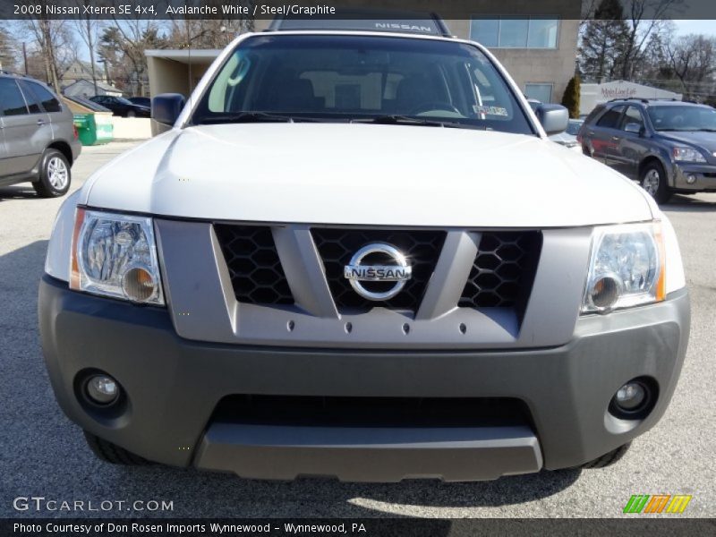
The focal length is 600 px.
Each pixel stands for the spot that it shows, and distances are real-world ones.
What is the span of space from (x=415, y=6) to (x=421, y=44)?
97.5 ft

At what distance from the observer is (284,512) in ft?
6.84

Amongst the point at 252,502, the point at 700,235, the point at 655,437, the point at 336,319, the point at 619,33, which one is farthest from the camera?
the point at 619,33

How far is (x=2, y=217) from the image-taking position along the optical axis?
24.3 ft

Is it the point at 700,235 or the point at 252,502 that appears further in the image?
the point at 700,235

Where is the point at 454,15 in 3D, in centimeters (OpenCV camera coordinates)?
(483, -1268, 3006)

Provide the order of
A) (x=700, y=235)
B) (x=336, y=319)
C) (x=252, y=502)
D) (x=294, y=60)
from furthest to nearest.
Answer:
1. (x=700, y=235)
2. (x=294, y=60)
3. (x=252, y=502)
4. (x=336, y=319)

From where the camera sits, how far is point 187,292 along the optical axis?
1577 millimetres

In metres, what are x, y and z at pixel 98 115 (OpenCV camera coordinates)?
(-9.16, -5.39, 21.19)

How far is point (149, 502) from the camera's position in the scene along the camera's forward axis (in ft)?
6.92

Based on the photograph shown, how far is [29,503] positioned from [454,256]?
5.62 feet

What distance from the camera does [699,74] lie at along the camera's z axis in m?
63.7

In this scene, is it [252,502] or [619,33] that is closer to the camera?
[252,502]

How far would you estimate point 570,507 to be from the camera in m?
2.14

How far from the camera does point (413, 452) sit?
5.27 feet

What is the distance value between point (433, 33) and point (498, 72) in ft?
2.81

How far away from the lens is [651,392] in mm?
1768

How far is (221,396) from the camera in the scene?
5.20ft

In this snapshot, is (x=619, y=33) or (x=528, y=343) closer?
(x=528, y=343)

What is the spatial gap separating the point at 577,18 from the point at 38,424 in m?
32.9

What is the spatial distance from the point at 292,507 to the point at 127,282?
3.31 ft

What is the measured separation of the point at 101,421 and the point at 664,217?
6.02ft

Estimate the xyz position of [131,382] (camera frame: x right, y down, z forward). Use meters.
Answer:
(-0.61, 0.31, 1.62)
